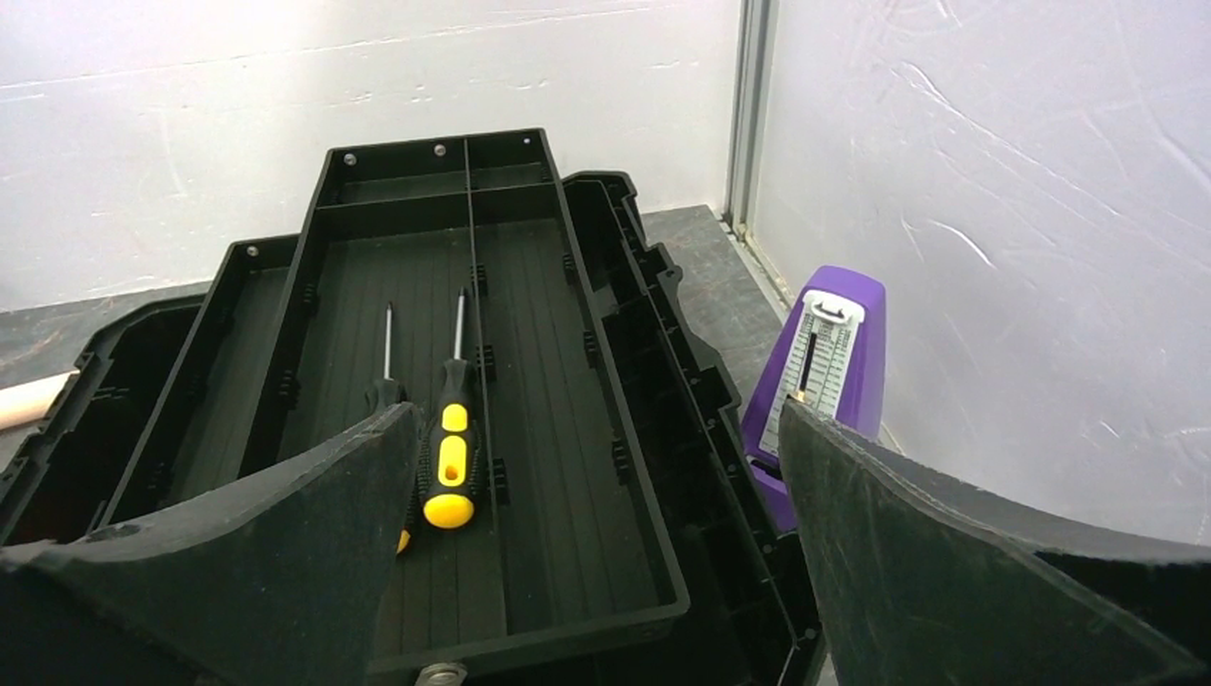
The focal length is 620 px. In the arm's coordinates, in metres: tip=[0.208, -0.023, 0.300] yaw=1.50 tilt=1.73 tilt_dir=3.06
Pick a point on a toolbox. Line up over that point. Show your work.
Toolbox: pixel (620, 570)
Going straight down, the gripper lands at: (620, 605)
Gap right in the picture ≈ 0.000 m
Gap up in the picture ≈ 0.013 m
Picture right, in the arm's axes = (cos(yaw), sin(yaw)) = (cos(1.50), sin(1.50)) = (0.071, 0.997)
Picture up, in the arm's axes = (-sin(yaw), cos(yaw)) = (-0.997, 0.071)
Move = gap right × picture right + gap up × picture up = 0.000 × (0.071, 0.997) + 0.013 × (-0.997, 0.071) = (-0.013, 0.001) m
Goal = tip + move = (0.208, -0.023) + (-0.013, 0.001) = (0.195, -0.022) m
Length of the move = √((-0.013)² + 0.001²) = 0.013 m
Already lined up (within 0.02 m)? 0.013 < 0.02, so yes
